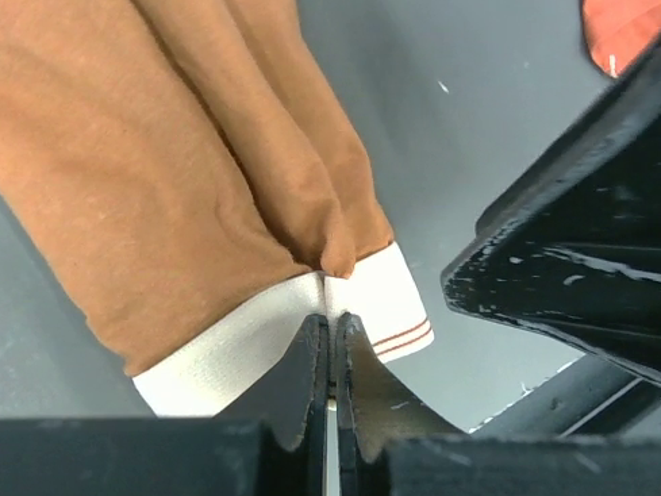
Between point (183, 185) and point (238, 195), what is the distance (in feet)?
0.049

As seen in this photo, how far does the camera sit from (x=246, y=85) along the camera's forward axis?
0.466 ft

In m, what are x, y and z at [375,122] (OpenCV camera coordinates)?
(0.015, -0.043, 0.182)

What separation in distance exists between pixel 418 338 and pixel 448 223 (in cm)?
4.9

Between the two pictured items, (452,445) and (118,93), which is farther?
(118,93)

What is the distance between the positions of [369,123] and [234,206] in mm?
62

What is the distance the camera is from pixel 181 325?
0.450 ft

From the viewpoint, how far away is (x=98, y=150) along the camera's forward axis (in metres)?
0.134

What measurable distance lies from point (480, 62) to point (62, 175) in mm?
146

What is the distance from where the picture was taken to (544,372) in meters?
0.209

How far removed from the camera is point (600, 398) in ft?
0.749

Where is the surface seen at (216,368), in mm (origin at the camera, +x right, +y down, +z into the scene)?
(-30, 32, 139)

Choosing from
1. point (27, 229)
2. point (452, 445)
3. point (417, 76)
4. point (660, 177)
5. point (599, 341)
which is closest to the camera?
point (452, 445)

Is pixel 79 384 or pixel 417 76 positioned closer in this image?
pixel 79 384

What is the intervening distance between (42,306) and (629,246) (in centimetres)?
14.8

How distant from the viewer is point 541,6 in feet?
0.664

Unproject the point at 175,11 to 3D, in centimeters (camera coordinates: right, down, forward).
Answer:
(-4.1, -6.2, 13.9)

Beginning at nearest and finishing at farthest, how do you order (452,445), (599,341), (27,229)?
(452,445) → (599,341) → (27,229)

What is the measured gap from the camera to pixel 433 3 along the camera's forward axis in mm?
187

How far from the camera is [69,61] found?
0.135 m

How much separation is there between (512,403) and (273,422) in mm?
157

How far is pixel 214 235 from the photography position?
0.142 m
